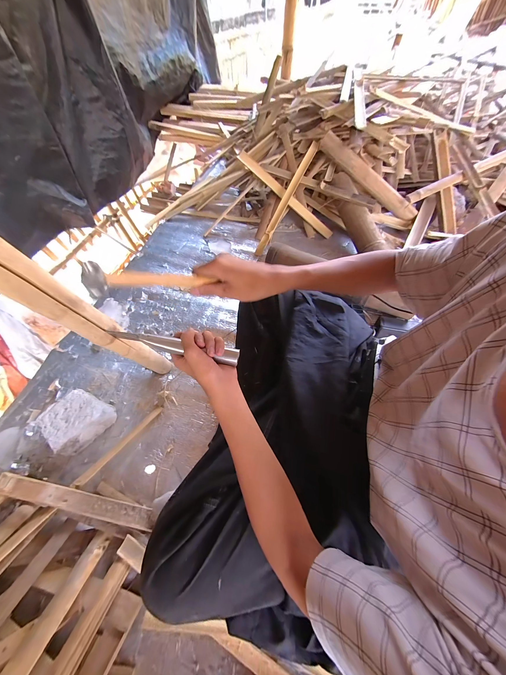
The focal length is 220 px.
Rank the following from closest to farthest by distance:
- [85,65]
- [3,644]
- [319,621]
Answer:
[319,621]
[3,644]
[85,65]

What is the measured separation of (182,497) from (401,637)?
1.043 feet

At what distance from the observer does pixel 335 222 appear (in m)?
0.976

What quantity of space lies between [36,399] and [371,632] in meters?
0.860

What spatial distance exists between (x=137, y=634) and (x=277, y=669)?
0.845 ft

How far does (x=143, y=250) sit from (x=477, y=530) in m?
1.159

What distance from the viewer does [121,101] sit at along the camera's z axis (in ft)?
3.387

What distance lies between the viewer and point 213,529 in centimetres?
32.5

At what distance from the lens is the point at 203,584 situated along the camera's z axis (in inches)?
11.50

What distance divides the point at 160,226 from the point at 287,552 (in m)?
1.199

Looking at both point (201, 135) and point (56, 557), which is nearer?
point (56, 557)

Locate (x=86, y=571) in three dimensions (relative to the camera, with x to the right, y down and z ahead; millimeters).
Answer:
(-298, 420, 390)

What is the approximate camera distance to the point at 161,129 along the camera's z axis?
144.6 centimetres

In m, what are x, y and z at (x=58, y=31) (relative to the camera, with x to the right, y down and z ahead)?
(-0.726, -1.139, 0.820)

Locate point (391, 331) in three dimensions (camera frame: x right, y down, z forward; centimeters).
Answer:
(42.0, -1.8, 66.1)

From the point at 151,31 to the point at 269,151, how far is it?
937 millimetres

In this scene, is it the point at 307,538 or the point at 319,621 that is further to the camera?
the point at 307,538

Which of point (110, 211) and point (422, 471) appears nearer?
point (422, 471)

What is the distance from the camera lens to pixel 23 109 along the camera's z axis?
2.487 ft

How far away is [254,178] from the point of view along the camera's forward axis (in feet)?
3.179

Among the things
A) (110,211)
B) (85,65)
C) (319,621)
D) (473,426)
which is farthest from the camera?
(110,211)

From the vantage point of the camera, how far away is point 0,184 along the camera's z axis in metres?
0.829

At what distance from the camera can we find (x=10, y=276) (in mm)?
239
